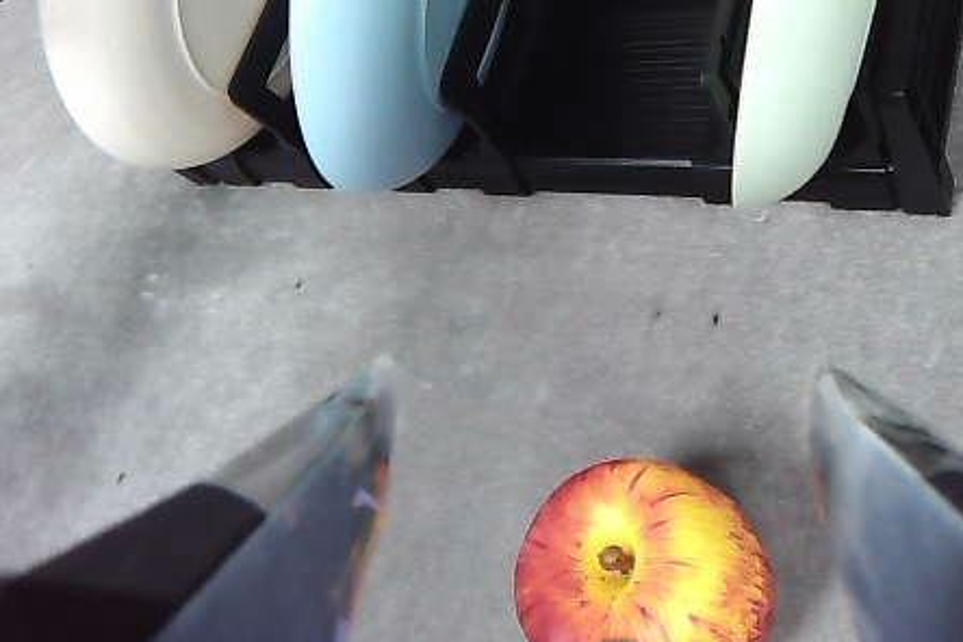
Input: Straight-line distance, gripper fingertips to the apple at (643, 567)?
Output: 15.6 cm.
